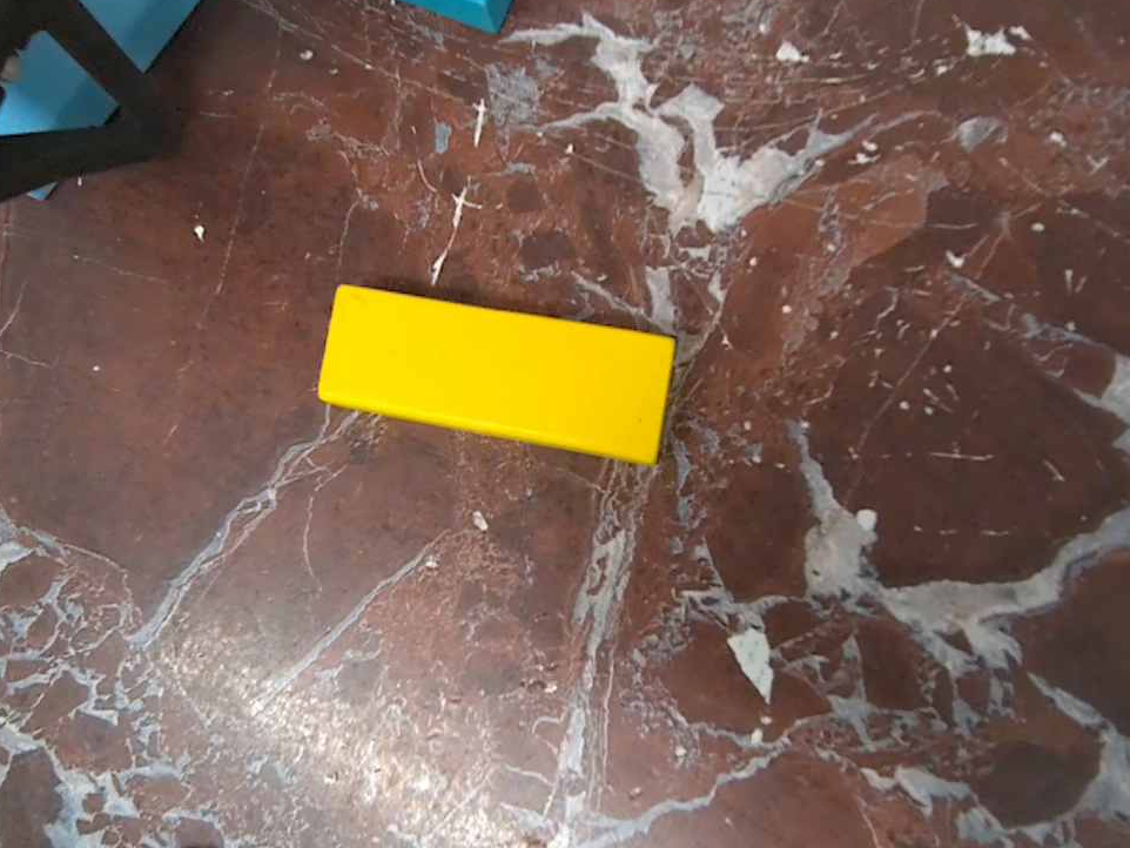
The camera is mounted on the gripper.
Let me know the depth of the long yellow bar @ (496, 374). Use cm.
20.4 centimetres.

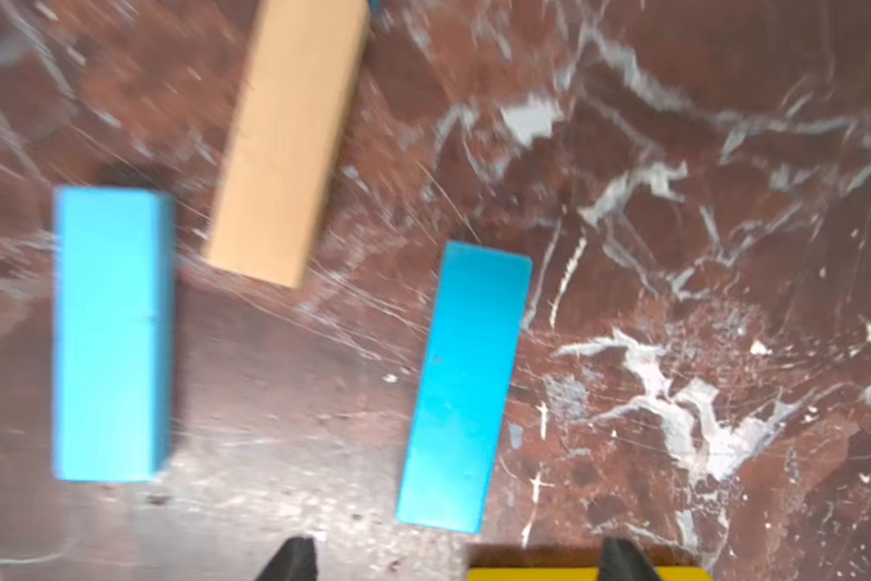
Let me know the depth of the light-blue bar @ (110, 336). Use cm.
17.0 centimetres.

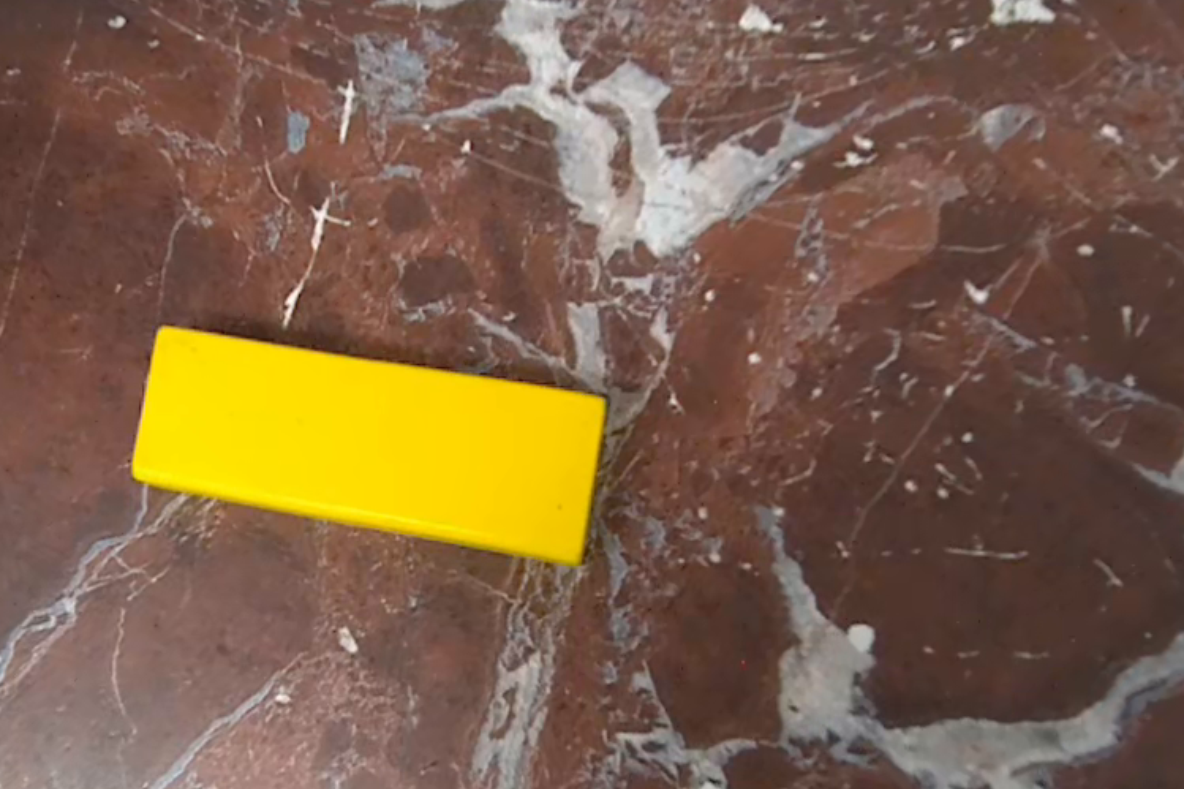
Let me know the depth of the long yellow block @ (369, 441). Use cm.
20.7 centimetres.

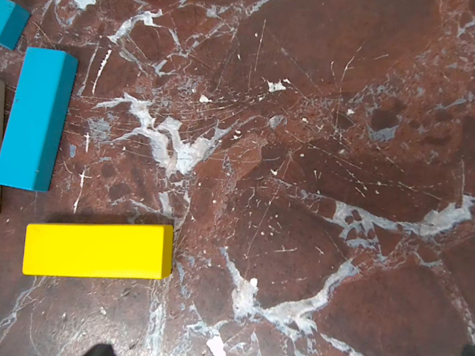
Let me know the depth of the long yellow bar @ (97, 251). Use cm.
22.0 centimetres.

